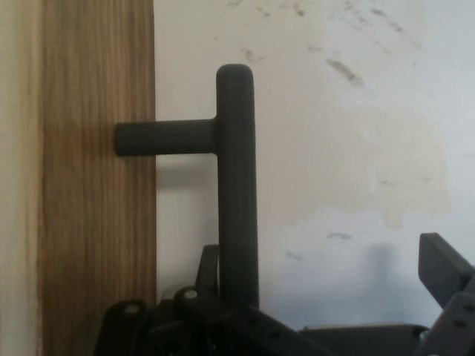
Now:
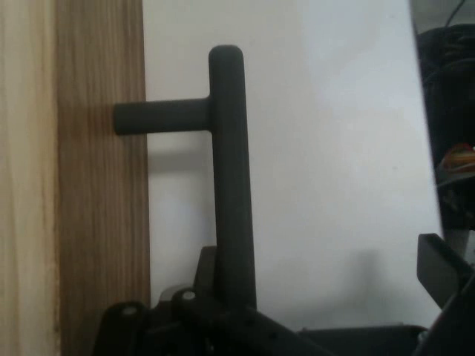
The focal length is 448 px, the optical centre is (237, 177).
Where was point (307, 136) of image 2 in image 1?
out of view
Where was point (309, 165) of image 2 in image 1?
out of view
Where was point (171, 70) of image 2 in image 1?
out of view
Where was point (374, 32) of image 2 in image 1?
out of view
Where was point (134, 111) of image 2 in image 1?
moved
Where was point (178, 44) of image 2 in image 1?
out of view
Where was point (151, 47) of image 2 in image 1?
out of view
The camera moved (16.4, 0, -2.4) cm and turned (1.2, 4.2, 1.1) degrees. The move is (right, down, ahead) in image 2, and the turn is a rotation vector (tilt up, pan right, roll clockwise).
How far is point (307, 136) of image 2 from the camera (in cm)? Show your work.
In image 1: out of view, so can't triangulate
Estimated depth ≈ 25.4 cm
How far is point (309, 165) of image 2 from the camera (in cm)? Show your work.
In image 1: out of view, so can't triangulate
Estimated depth ≈ 25.2 cm
